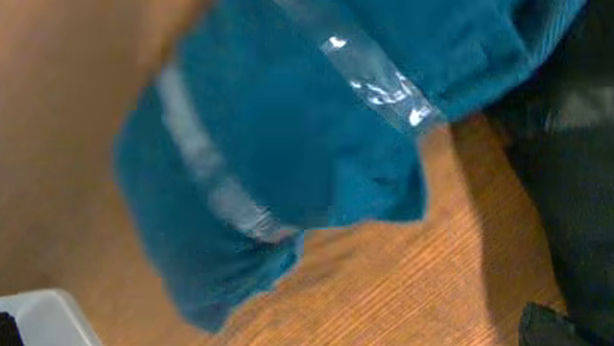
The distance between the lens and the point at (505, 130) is 8.5 inches.
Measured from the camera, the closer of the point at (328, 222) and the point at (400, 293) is the point at (328, 222).
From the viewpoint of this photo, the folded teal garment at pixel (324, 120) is 7.7 inches away.
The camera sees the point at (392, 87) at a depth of 7.7 inches.
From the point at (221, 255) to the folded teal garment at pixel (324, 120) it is 2.9 inches.
